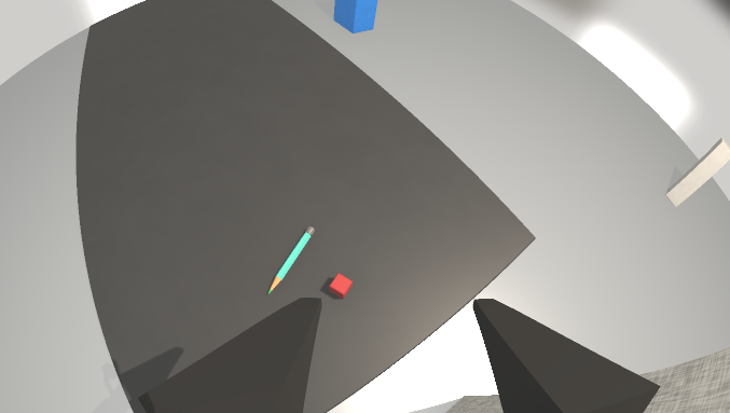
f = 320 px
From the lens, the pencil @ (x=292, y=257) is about 39.4 cm away.
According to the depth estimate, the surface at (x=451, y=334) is 121.9 cm from the camera.
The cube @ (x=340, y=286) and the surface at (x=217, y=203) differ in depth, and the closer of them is the cube @ (x=340, y=286).
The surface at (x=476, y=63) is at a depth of 239.6 cm.
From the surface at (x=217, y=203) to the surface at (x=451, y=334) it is 110.8 cm.
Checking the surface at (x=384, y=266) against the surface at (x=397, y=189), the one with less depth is the surface at (x=384, y=266).
